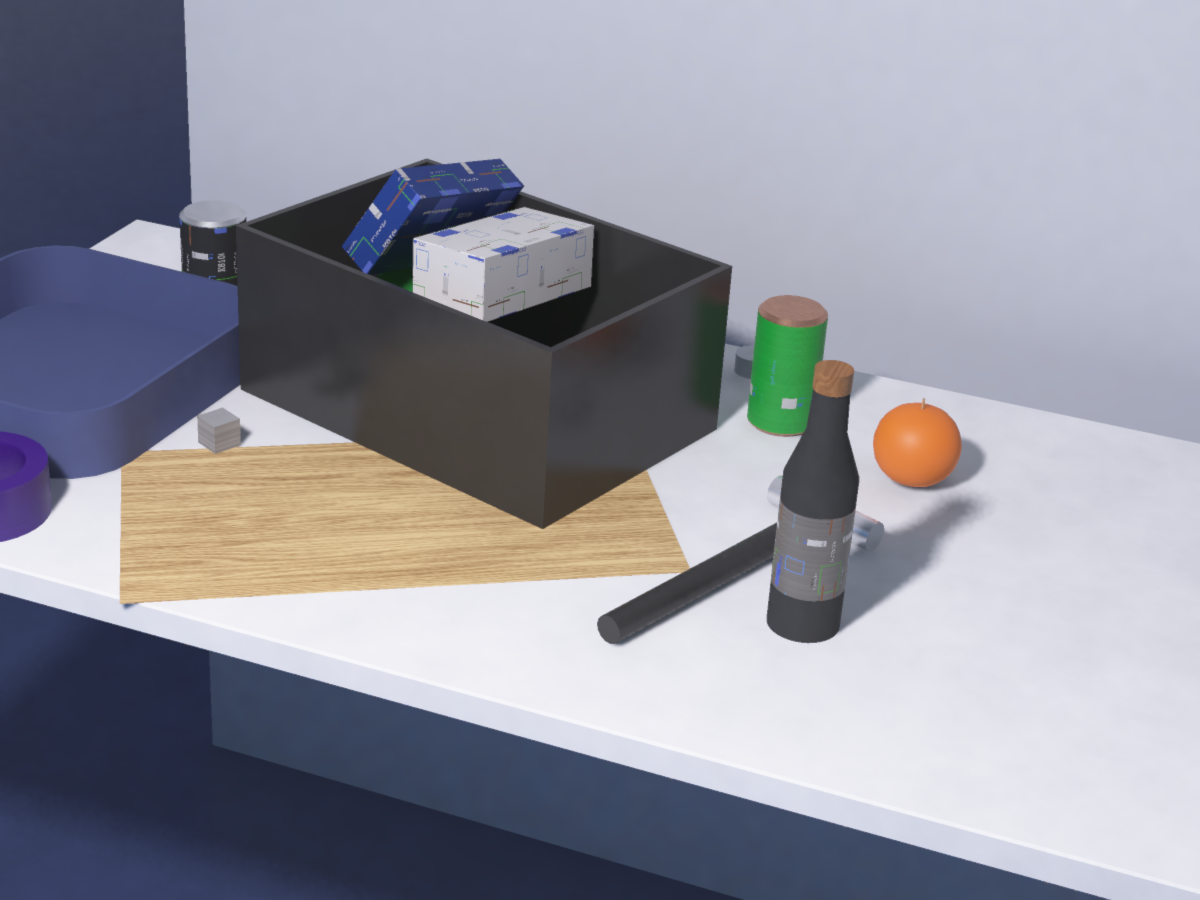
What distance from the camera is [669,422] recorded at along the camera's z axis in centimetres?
188.8

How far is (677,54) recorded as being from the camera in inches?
85.30

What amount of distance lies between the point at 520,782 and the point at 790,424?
2.981ft

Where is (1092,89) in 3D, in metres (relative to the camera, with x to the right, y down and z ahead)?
(0.486, -0.356, 2.027)

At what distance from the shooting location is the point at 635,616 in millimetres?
1628

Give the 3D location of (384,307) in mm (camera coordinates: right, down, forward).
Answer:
(-190, -126, 1809)

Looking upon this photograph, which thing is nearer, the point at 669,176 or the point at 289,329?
the point at 289,329

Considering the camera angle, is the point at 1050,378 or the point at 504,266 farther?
the point at 1050,378

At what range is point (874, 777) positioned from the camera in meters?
1.496

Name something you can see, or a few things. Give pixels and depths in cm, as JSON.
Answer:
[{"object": "cube", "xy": [219, 430], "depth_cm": 185.6}, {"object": "bin", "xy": [106, 351], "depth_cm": 202.8}]

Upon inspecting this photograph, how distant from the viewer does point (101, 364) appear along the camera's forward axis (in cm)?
200.2

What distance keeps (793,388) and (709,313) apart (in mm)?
118

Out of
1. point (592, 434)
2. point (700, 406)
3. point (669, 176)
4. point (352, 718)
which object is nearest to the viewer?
point (592, 434)

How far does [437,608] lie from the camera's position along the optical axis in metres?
1.661

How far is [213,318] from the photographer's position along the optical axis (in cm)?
206.1

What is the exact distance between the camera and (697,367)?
189.5cm

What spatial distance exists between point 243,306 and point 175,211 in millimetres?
2710

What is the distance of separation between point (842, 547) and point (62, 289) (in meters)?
0.931
